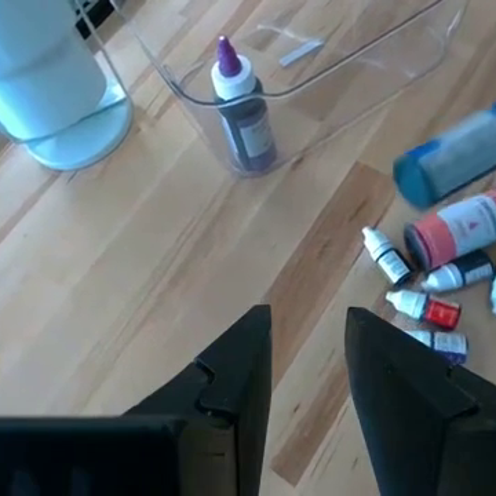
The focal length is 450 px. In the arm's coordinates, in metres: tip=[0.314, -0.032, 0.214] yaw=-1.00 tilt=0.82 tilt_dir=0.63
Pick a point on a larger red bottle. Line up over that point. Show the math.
Larger red bottle: at (478, 218)
Going straight down, the gripper lands at: (314, 422)
Gap right in the image ≈ 0.118 m
Gap up in the image ≈ 0.125 m
Image right, in the arm's axes = (cos(yaw), sin(yaw)) = (cos(-1.00), sin(-1.00)) = (0.540, -0.841)
Image up, in the arm's axes = (-sin(yaw), cos(yaw)) = (0.841, 0.540)
Move = gap right × image right + gap up × image up = 0.118 × (0.540, -0.841) + 0.125 × (0.841, 0.540) = (0.169, -0.032) m
Goal = tip + move = (0.314, -0.032) + (0.169, -0.032) = (0.483, -0.064) m
Distance to move = √(0.169² + (-0.032)²) = 0.172 m
Lined up to begin with (within 0.02 m)? 0.172 ≥ 0.02, so no
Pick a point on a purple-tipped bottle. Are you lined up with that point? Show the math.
Purple-tipped bottle: at (240, 110)
Going straight down, the gripper lands at: (314, 422)
Gap right in the image ≈ -0.044 m
Gap up in the image ≈ 0.198 m
Image right, in the arm's axes = (cos(yaw), sin(yaw)) = (cos(-1.00), sin(-1.00)) = (0.540, -0.841)
Image up, in the arm's axes = (-sin(yaw), cos(yaw)) = (0.841, 0.540)
Move = gap right × image right + gap up × image up = -0.044 × (0.540, -0.841) + 0.198 × (0.841, 0.540) = (0.143, 0.144) m
Goal = tip + move = (0.314, -0.032) + (0.143, 0.144) = (0.457, 0.112) m
Distance to move = √(0.143² + 0.144²) = 0.203 m
Lined up (within 0.02 m)? 0.203 ≥ 0.02, so no
